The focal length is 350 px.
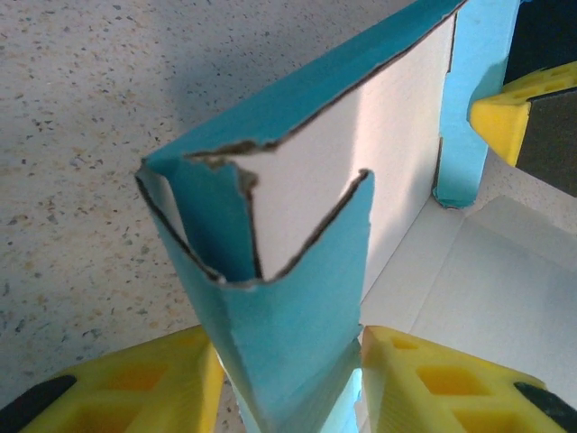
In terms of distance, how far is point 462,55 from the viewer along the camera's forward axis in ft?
0.57

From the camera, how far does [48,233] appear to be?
13.2 centimetres

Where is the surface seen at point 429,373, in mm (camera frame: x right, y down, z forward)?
(28, 31, 70)

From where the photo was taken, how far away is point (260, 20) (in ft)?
0.90

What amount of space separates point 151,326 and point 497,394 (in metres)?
0.12

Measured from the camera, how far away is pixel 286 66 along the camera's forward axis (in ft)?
0.86

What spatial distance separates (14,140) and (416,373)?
6.52 inches

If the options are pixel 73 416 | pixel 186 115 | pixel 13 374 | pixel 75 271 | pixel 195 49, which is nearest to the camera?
pixel 73 416

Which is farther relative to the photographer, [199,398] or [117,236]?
[117,236]

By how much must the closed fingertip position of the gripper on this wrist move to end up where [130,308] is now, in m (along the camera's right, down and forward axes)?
(-0.062, 0.001, 0.042)

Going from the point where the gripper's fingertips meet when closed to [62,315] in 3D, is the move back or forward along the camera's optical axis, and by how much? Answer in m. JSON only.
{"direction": "forward", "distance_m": 0.029}

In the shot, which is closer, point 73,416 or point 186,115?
point 73,416

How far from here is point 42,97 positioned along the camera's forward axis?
0.15m

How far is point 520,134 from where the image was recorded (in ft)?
0.57

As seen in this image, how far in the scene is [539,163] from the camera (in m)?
0.18

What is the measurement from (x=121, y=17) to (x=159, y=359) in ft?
0.67

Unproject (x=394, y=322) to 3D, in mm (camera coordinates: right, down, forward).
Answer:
(60, 60, 198)

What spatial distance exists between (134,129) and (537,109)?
0.19 m

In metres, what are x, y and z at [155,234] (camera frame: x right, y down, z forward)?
(-0.058, 0.008, 0.153)

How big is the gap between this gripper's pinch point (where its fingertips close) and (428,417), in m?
0.04

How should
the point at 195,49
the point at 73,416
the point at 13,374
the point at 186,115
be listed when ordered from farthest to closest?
the point at 195,49 → the point at 186,115 → the point at 13,374 → the point at 73,416

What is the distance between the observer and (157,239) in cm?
15.2

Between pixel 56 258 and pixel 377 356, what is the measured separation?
0.390 ft

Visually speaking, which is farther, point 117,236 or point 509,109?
point 509,109

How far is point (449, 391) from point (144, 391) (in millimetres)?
59

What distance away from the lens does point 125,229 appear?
0.15 metres

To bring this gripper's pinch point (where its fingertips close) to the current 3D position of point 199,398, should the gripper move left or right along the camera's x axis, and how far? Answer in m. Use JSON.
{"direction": "left", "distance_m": 0.019}
